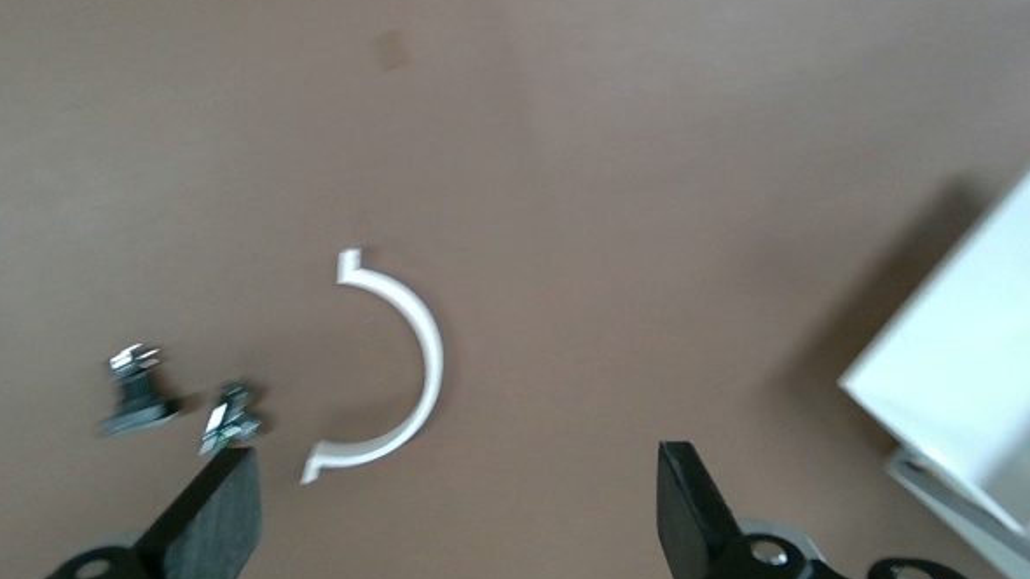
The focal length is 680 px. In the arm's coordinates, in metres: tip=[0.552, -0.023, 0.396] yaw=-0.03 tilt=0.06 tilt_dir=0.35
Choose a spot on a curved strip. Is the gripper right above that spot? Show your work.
Curved strip: at (330, 454)
Going straight down, the gripper lands at: (464, 248)
Error right in the picture ≈ -0.115 m
Error up in the picture ≈ -0.169 m
Picture right, in the arm's axes = (cos(yaw), sin(yaw)) = (cos(-0.03), sin(-0.03)) = (1.000, -0.030)
Picture up, in the arm's axes = (-sin(yaw), cos(yaw)) = (0.030, 1.000)
Move = error right × picture right + error up × picture up = -0.115 × (1.000, -0.030) + (-0.169) × (0.030, 1.000) = (-0.120, -0.166) m
Target = tip + move = (0.552, -0.023) + (-0.120, -0.166) = (0.432, -0.189) m
Length of the move = √((-0.120)² + (-0.166)²) = 0.205 m
Lined up (within 0.02 m)? 0.205 ≥ 0.02, so no
